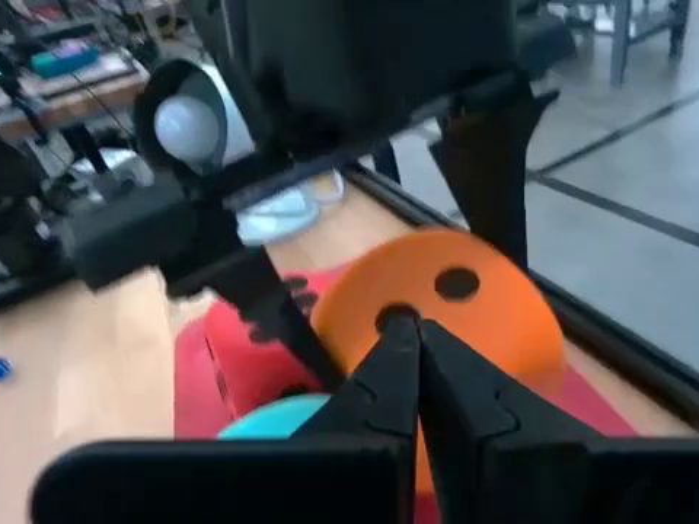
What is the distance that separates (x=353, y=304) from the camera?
179 millimetres

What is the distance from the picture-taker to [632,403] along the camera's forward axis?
0.256 m

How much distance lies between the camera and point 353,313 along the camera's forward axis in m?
0.177

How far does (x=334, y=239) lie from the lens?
480 mm

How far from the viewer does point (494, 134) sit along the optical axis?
0.171 metres

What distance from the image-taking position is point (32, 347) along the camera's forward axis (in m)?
0.450

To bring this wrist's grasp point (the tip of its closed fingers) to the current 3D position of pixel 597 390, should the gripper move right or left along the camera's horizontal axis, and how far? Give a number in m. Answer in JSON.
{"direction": "right", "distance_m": 0.123}

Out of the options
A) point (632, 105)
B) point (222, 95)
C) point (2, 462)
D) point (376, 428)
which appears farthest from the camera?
point (632, 105)

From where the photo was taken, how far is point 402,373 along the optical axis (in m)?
0.076

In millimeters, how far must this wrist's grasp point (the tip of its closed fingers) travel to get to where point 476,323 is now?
65

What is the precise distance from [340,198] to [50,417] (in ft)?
1.091

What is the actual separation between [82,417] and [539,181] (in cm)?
211.5

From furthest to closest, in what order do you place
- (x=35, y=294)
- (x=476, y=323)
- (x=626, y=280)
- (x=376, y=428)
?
(x=626, y=280)
(x=35, y=294)
(x=476, y=323)
(x=376, y=428)

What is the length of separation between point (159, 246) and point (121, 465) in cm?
10.3

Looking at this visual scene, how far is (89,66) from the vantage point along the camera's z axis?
1.869 meters

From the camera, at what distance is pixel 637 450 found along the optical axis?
0.034m

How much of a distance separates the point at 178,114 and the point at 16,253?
0.834 ft

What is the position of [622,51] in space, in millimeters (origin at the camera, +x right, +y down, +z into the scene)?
(1695, -1307, 2811)

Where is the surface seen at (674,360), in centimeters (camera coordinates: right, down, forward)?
(18.5, 5.6, 25.6)

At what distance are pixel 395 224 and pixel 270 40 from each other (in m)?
0.348

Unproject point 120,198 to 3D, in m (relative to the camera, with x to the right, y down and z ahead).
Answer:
(-0.061, -0.017, 0.130)

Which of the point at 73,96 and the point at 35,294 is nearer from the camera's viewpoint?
the point at 35,294

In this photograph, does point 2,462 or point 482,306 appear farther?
point 2,462

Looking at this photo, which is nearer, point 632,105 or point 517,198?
point 517,198

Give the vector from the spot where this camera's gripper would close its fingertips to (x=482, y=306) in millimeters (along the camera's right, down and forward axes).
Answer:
(32, -2, 60)

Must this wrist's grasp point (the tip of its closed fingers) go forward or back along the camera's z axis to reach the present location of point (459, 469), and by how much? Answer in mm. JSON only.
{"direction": "back", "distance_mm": 38}

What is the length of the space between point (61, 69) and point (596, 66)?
3.136 meters
